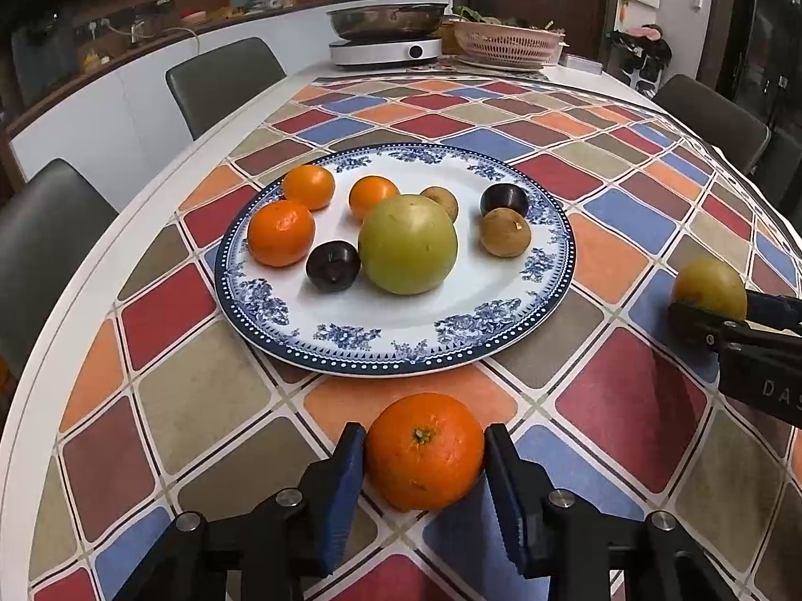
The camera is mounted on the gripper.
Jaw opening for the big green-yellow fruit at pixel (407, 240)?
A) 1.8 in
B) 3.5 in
A) 1.8 in

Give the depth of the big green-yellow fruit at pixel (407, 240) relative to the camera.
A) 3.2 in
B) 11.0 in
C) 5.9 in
C) 5.9 in

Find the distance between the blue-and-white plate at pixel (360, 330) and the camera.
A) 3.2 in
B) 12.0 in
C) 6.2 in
C) 6.2 in

